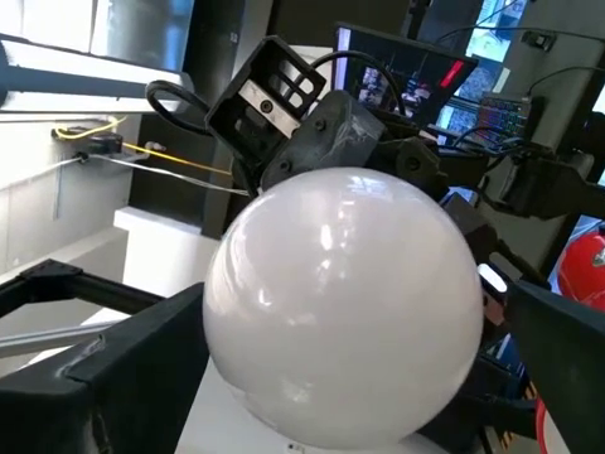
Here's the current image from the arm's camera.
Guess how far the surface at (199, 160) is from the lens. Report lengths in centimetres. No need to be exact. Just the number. 345
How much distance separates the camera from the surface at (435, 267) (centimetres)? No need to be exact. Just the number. 8
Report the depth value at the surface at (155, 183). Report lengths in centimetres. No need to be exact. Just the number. 360
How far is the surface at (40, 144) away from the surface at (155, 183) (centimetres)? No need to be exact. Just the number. 116
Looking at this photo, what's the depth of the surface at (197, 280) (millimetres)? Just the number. 3504
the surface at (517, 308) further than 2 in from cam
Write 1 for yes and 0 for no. 1
